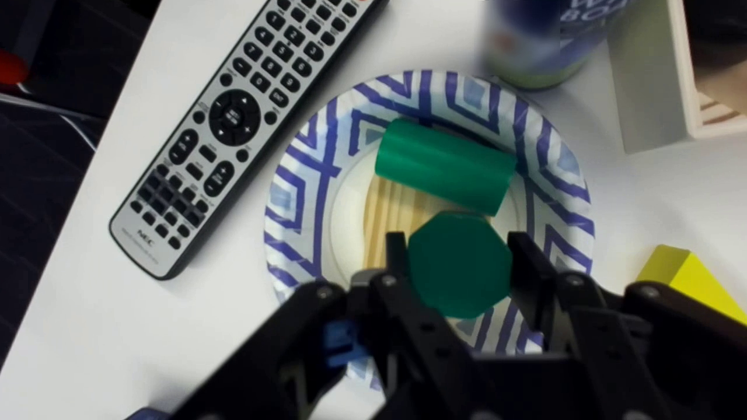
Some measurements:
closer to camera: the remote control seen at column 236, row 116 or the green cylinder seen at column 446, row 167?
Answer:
green cylinder
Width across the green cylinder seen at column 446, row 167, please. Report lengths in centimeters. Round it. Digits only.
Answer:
3
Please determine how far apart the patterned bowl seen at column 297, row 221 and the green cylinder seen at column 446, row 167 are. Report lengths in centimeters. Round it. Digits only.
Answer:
8
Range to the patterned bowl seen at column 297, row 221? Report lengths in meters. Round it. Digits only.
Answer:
0.22
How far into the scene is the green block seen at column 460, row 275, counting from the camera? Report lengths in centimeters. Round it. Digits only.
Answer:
16
